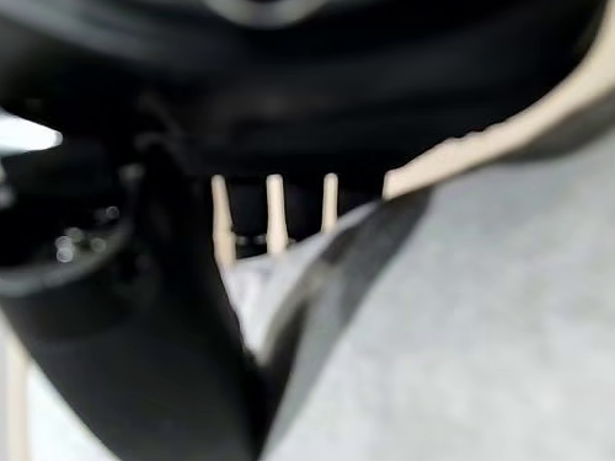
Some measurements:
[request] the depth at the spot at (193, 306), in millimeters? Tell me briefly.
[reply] From the viewpoint of this photo, the spot at (193, 306) is 71 millimeters away.
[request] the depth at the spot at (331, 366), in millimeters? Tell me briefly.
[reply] From the viewpoint of this photo, the spot at (331, 366) is 119 millimeters away.
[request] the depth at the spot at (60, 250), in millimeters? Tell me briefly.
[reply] From the viewpoint of this photo, the spot at (60, 250) is 64 millimeters away.
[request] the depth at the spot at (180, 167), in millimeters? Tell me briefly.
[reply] From the viewpoint of this photo, the spot at (180, 167) is 69 millimeters away.
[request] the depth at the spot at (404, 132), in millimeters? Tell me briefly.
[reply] From the viewpoint of this photo, the spot at (404, 132) is 63 millimeters away.
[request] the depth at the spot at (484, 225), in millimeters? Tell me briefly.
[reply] From the viewpoint of this photo, the spot at (484, 225) is 79 millimeters away.
